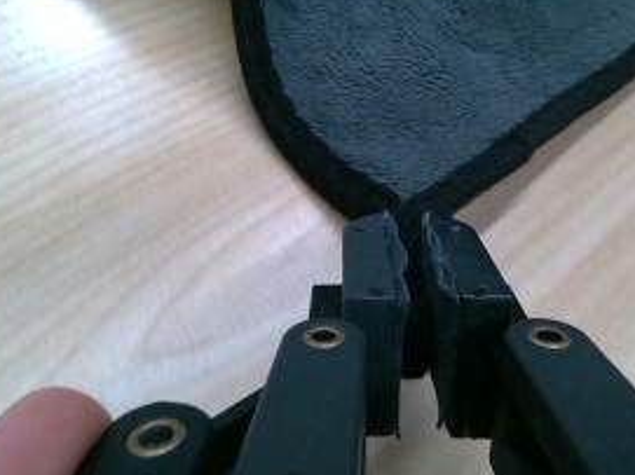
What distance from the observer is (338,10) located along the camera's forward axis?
16.6cm

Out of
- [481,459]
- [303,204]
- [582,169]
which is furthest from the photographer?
[582,169]

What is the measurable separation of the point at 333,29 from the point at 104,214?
8.9 cm

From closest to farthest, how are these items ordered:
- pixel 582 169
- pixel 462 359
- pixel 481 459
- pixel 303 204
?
pixel 462 359 → pixel 481 459 → pixel 303 204 → pixel 582 169

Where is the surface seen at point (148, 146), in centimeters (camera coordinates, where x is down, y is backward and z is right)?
(-2.4, -13.8, -4.4)

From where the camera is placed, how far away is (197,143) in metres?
0.141

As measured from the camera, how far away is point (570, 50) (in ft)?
0.591

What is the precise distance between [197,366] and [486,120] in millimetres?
110

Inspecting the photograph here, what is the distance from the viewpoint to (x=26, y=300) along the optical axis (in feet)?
0.375

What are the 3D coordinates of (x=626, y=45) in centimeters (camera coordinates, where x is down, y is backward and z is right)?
(-7.3, -18.6, 11.8)

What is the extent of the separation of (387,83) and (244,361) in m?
0.091

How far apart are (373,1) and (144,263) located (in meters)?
0.115

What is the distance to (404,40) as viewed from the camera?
16.4 cm

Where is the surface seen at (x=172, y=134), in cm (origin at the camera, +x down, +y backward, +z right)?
(-2.8, -14.1, -3.9)

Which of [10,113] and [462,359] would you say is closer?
[462,359]

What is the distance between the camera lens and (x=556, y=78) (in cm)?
17.1

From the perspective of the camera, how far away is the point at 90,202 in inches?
5.05

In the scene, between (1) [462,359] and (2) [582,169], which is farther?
(2) [582,169]

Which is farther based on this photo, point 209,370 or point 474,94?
point 474,94

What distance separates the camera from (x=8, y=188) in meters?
0.127

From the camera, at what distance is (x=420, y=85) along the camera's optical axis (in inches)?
6.10

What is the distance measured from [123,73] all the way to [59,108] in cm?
2.0
